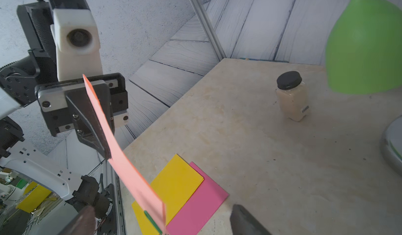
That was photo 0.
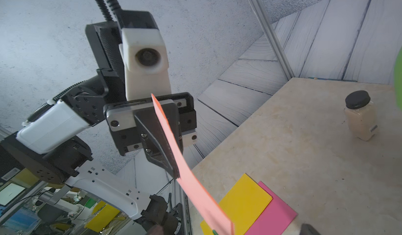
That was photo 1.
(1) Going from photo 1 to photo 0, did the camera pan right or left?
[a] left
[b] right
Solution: [b]
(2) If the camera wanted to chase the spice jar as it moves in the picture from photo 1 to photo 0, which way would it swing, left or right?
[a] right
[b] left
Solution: [b]
